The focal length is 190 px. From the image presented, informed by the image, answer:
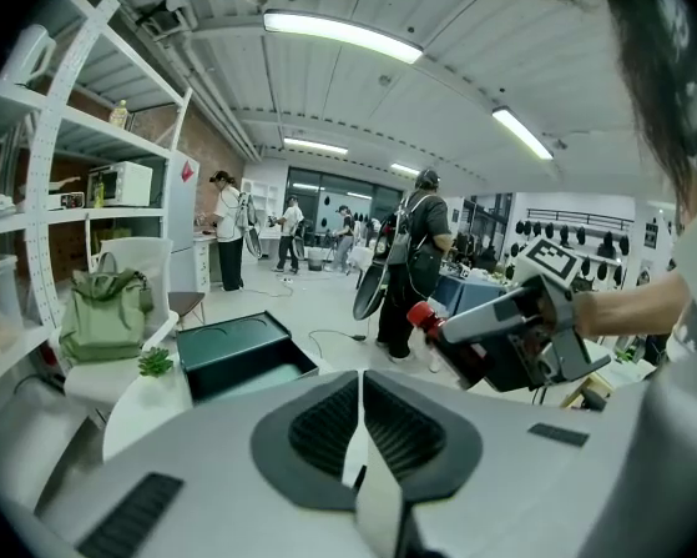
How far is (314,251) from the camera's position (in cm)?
412.4

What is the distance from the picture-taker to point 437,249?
1162 millimetres

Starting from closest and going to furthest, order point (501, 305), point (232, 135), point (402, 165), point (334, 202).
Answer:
point (501, 305) → point (232, 135) → point (402, 165) → point (334, 202)

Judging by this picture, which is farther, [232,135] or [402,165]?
[402,165]

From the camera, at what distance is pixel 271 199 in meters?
4.251

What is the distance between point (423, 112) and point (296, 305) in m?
3.192

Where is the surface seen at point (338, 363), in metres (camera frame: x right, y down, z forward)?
(-0.081, 0.650, 1.370)

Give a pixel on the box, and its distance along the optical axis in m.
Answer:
[240, 353], 0.342 m

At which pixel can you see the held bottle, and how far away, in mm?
(456, 355), 161 mm

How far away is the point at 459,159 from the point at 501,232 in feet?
15.588

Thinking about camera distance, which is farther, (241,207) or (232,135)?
(232,135)

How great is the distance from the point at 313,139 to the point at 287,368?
14.307 ft

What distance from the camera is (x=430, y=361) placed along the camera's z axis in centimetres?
147.0

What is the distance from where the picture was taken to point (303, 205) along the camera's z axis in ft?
14.688

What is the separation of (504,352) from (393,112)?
3.344 m

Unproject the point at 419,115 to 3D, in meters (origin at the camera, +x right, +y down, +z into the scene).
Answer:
(1.014, -2.422, 2.148)

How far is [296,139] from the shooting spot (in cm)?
296.0

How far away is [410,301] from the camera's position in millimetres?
1271

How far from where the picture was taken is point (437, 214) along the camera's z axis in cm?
108.5
